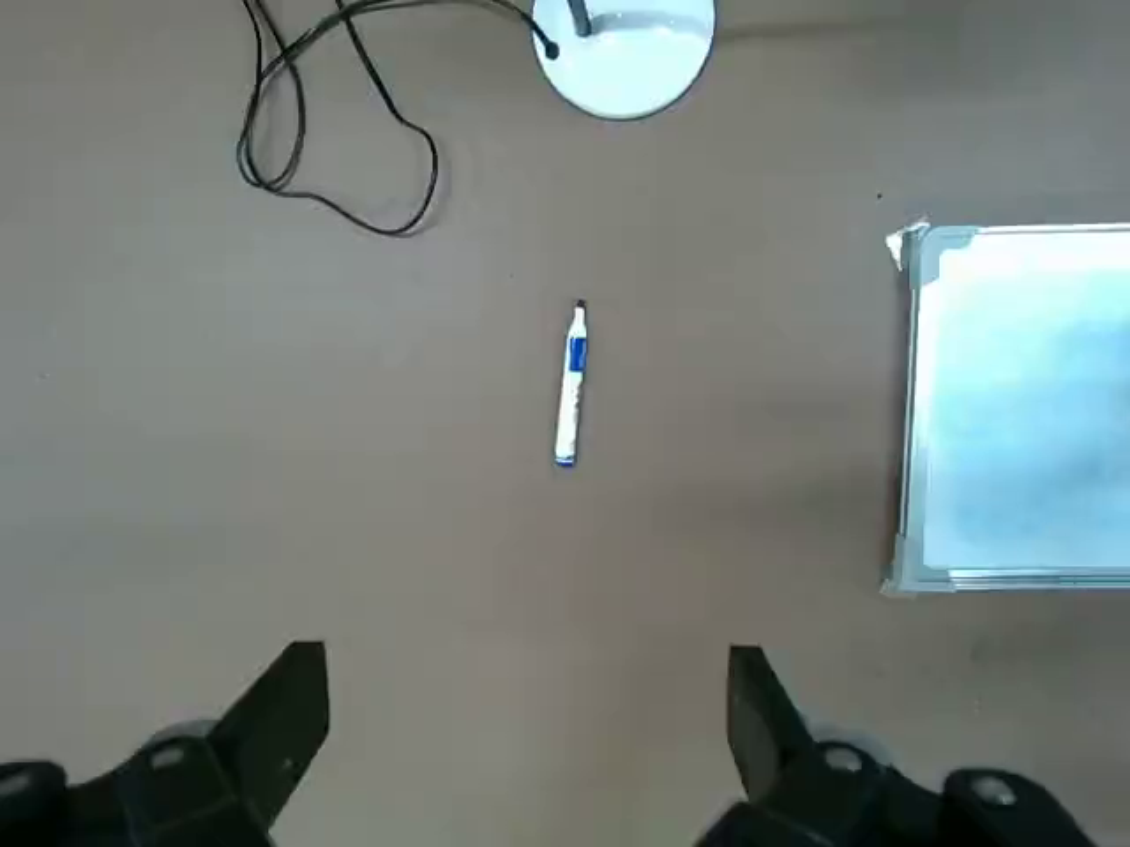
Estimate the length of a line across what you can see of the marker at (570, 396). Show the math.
Actual size ~ 13.6 cm
Edge pixels: (564, 466), (580, 301)
Size in the image = sqrt((580 - 564)**2 + (466 - 301)**2) = 166 px
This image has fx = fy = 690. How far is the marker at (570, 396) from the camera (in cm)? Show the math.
Depth = focal length * actual size / size in the image = 690 * 13.6 / 166 = 56.5 cm
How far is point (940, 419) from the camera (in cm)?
55.2
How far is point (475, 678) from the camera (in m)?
0.609
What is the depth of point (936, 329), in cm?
54.3
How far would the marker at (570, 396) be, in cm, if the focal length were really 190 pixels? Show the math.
Depth = focal length * actual size / size in the image = 190 * 13.6 / 166 = 15.6 cm
